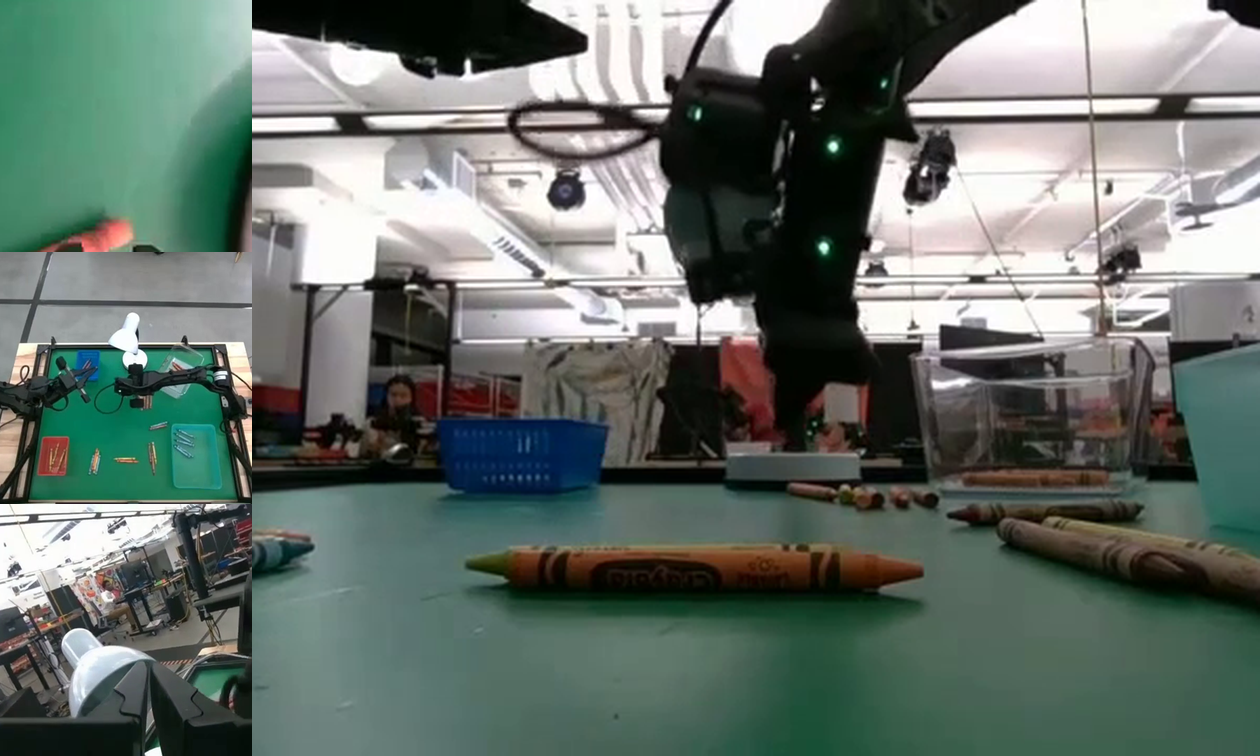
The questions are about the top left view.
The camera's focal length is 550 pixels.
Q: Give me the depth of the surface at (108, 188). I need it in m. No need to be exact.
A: 0.17 m.
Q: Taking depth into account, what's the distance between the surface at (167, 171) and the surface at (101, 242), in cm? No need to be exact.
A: 3 cm.
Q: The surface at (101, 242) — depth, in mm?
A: 167 mm.
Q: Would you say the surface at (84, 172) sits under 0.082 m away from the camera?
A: No.
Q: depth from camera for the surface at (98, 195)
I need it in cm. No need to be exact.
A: 17 cm.
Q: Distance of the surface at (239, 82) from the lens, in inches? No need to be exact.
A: 8 in.
